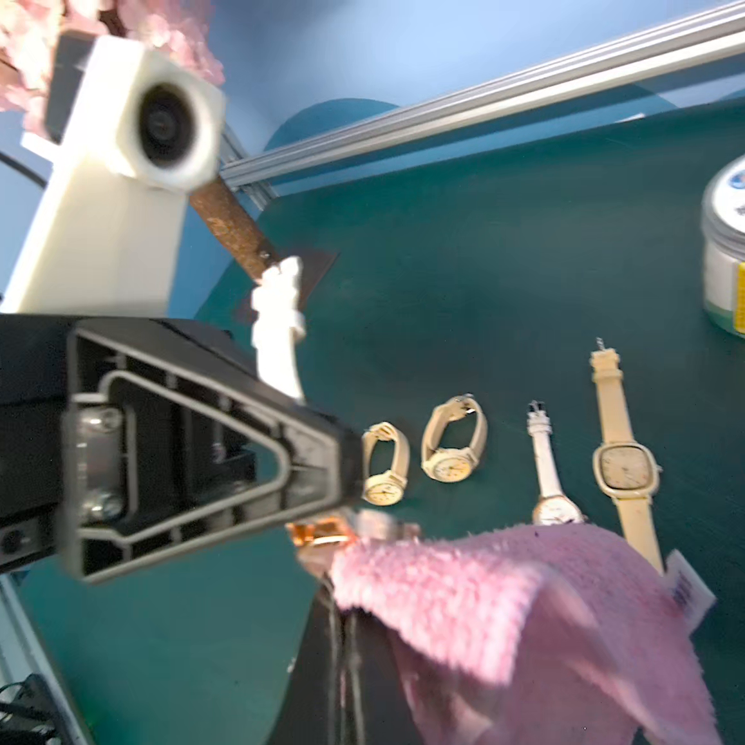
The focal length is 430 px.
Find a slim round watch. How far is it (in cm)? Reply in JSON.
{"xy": [383, 487], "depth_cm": 35.8}
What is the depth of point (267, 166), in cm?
77.6
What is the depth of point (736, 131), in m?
0.400
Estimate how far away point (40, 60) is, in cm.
39.2
